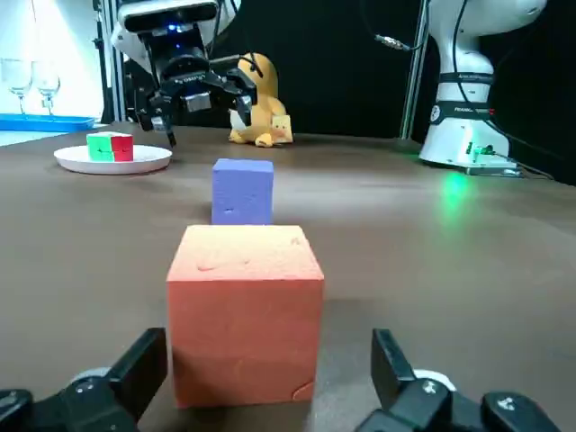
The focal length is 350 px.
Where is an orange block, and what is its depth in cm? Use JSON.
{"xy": [247, 283], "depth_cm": 13.4}
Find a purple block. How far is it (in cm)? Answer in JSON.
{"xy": [243, 182], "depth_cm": 34.2}
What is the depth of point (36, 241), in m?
0.295
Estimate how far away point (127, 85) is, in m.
1.344
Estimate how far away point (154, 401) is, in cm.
15.1
